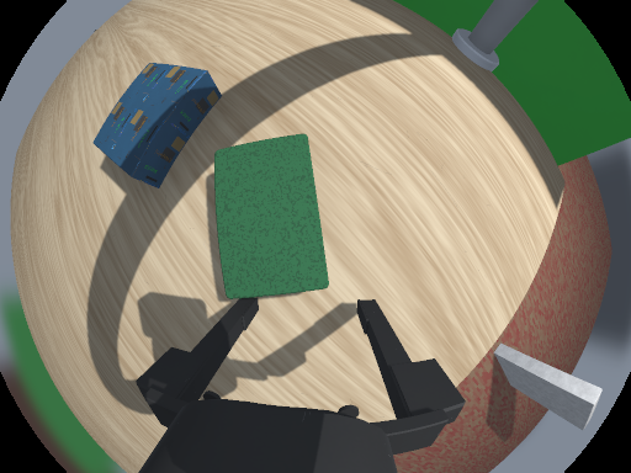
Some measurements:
(1) The box at (157, 120) is how far from the camera? (Unit: cm) Reply in plain English.
Solution: Looking through the camera, the box at (157, 120) is about 12.9 cm away.
(2) Please identify which of pixel (216, 303) and the sponge at (269, 218) is nearest the camera. Reply in plain English.
Solution: Looking at pixel (216, 303) and the sponge at (269, 218), what sits nearer the lens is the sponge at (269, 218).
(3) How far does the camera sit from pixel (127, 249)? (Unit: cm) Reply in plain English.
Solution: In this image, the depth of pixel (127, 249) is roughly 16.4 cm.
